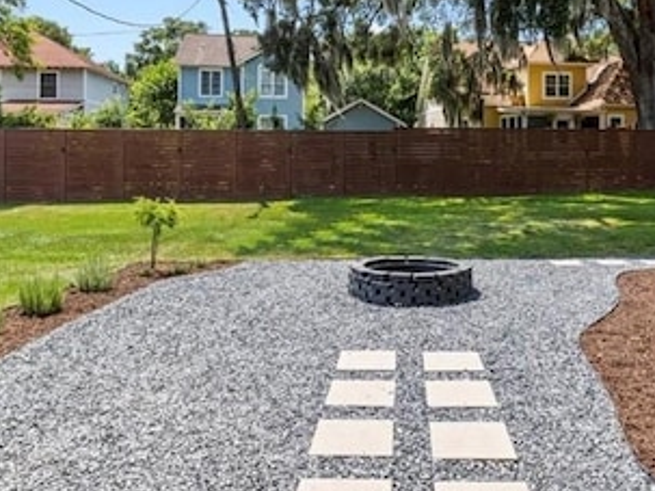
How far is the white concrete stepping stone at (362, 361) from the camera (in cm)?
382.5
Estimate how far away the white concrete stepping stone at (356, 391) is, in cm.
335.5
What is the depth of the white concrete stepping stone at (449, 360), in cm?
382.2
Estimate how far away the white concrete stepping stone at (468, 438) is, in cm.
283.8
